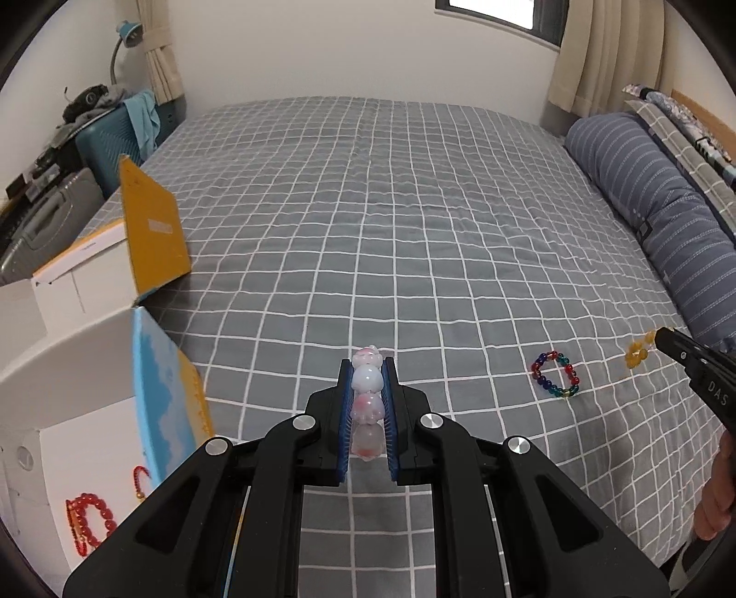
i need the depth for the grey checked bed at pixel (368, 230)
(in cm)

42.5

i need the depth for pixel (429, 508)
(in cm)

19.1

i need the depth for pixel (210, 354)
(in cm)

27.3

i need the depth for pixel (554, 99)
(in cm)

65.2

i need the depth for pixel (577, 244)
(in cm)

45.0

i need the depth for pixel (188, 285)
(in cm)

34.4

